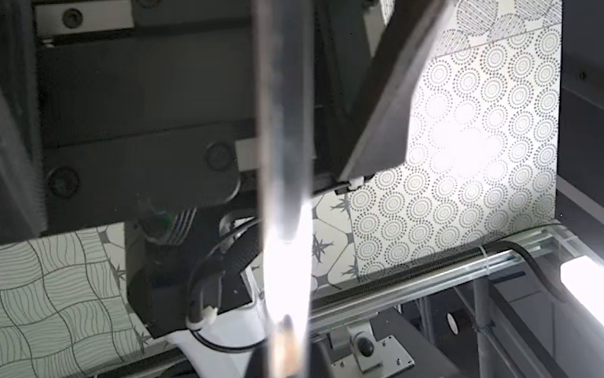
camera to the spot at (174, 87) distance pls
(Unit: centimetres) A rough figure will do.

Roughly 15 centimetres from the viewpoint.

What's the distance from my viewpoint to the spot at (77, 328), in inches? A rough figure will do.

It's 31 inches away.

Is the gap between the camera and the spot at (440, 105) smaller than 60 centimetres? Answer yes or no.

No.

